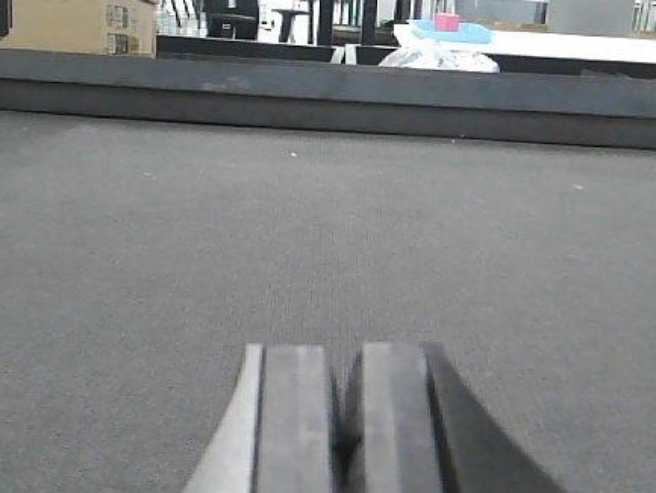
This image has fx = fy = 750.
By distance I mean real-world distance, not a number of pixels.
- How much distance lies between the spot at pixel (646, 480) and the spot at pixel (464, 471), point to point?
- 312 mm
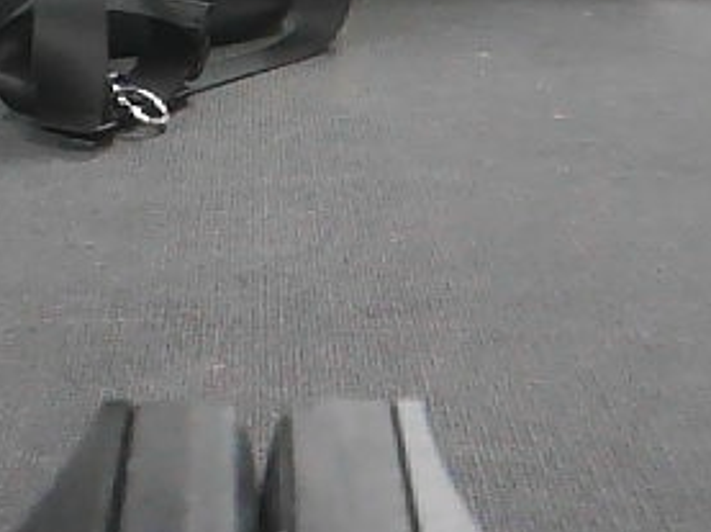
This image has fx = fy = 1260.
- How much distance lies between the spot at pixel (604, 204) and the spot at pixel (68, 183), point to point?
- 243 mm
